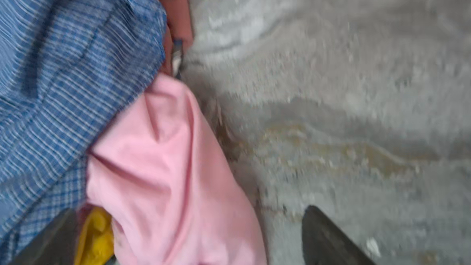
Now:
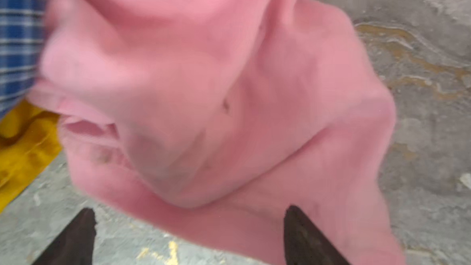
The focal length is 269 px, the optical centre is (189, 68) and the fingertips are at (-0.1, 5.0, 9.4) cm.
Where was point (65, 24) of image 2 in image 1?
[92, 174]
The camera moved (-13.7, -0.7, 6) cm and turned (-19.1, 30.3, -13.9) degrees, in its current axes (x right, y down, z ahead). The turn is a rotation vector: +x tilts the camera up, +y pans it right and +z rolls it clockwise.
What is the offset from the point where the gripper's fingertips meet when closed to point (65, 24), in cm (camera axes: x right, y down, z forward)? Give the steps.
Same point in image 1: (92, 174)
Lens distortion: small
With the camera's turn undone = (92, 174) rotated by (19.1, -30.3, 13.9) degrees = (-139, 46)
Disparity in x = -139 − 65 = -204 px
Pixels from centre = -139 − 189 = -328 px
Depth = (focal length × move right − pixels from centre × move ahead) ÷ disparity = (269 × (-13.7) − (-328) × 6) ÷ (-204) = (-3685.3 − (-1968)) ÷ (-204) = -1717.3 ÷ (-204) = 8.4 cm
Right of the camera = (x − centre x) × depth ÷ focal length = (65 − 189) × 8.4 ÷ 269 = -3.9 cm
Down from the camera = (y − centre y) × depth ÷ focal length = (24 − 68) × 8.4 ÷ 269 = -1.4 cm
Offset = (right, down, depth) − fingertips = (-3.9, -1.4, 8.4) − (-0.1, 5.0, 9.4) = (-3.8, -6.4, -1.0) cm
Is that point where the fingertips would close? no
